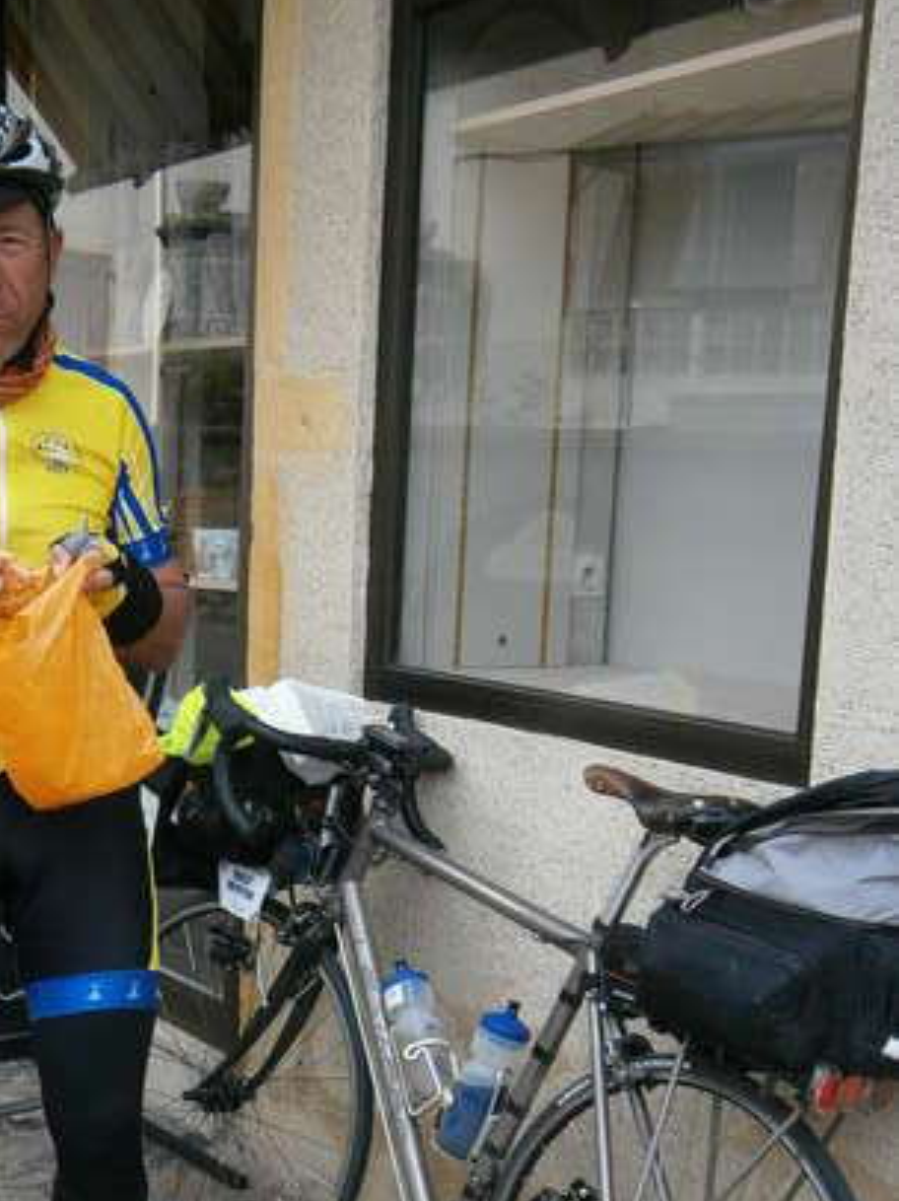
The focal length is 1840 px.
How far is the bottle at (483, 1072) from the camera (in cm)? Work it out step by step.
Edges: (517, 1002), (447, 1155)
Real size ≈ 24.1 cm
Size in the image = √((517 − 447)² + (1155 − 1002)²) = 168 px
Depth = focal length × real size ÷ size in the image = 1840 × 24.1 ÷ 168 = 264.0 cm
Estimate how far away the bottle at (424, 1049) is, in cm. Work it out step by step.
Edges: (399, 961), (439, 1111)
Real size ≈ 23.4 cm
Size in the image = √((439 − 399)² + (1111 − 961)²) = 155 px
Depth = focal length × real size ÷ size in the image = 1840 × 23.4 ÷ 155 = 277.8 cm
